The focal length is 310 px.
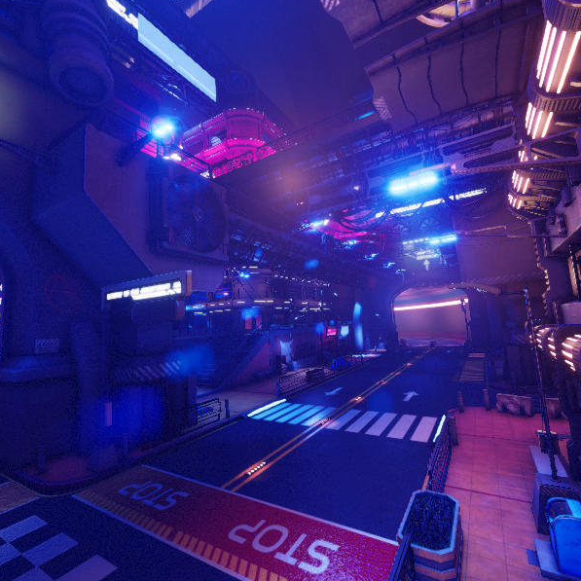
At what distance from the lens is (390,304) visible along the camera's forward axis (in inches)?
2323

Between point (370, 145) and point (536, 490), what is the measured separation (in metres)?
21.1

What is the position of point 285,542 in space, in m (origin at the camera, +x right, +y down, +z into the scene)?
(-0.13, 6.32, 7.94)

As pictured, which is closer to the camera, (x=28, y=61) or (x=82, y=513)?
(x=82, y=513)

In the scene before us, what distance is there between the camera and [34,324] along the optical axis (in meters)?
13.8

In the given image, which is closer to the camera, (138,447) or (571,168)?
(571,168)

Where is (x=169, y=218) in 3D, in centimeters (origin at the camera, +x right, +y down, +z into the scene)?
(-551, -331, 1406)

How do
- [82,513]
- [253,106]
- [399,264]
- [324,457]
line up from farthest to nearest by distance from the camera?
1. [399,264]
2. [253,106]
3. [324,457]
4. [82,513]

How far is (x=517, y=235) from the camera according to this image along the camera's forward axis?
868 centimetres

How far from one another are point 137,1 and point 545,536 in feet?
183

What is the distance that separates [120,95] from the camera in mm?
36034

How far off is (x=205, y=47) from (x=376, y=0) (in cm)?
5005

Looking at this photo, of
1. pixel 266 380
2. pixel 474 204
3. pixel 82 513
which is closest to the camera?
pixel 82 513

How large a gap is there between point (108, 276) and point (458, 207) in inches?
915

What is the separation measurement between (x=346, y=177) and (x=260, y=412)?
18.0m

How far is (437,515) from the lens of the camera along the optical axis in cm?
689

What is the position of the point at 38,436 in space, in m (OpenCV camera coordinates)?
(-10.80, 6.23, 13.26)

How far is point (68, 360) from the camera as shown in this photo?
14.6 meters

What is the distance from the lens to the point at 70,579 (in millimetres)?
7059

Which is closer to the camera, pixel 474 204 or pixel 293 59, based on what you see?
pixel 474 204

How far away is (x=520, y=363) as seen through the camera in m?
22.9

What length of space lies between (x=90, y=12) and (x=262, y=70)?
73923 millimetres

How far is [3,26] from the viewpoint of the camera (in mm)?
14203
